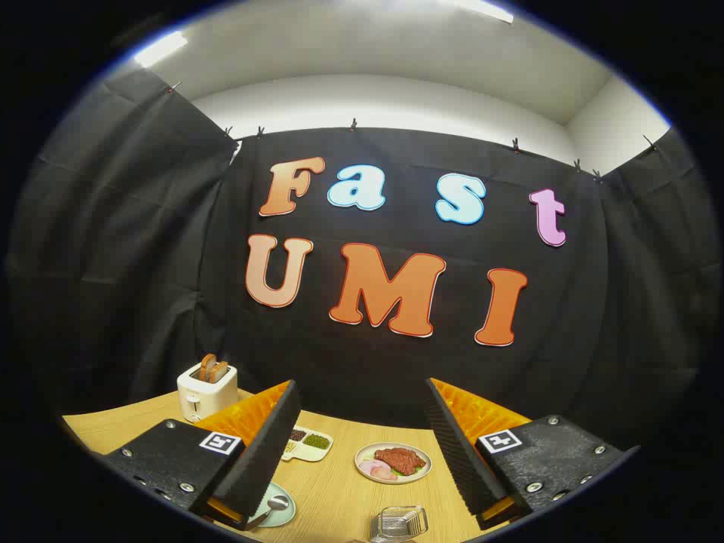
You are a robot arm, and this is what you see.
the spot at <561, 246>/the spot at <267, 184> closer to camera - the spot at <561, 246>
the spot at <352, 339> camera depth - 34.3 in
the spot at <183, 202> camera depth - 36.4 in
